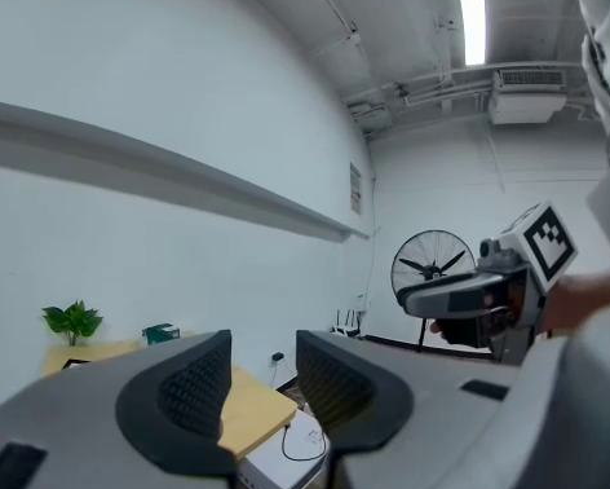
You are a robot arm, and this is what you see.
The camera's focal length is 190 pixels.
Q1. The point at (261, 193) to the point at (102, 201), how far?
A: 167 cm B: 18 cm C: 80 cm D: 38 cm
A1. C

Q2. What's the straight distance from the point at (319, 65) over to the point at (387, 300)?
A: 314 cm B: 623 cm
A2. A

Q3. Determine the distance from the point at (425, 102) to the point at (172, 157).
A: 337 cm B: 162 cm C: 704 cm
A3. A

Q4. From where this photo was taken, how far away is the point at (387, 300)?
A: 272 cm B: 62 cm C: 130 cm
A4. A

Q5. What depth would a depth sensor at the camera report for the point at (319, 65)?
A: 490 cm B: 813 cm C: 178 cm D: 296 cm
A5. C

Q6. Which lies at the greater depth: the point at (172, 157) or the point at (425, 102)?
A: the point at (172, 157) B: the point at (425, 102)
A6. B

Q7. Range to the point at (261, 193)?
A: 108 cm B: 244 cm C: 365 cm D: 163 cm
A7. A

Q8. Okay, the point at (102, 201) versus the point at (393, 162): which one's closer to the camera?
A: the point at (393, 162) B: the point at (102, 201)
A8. B

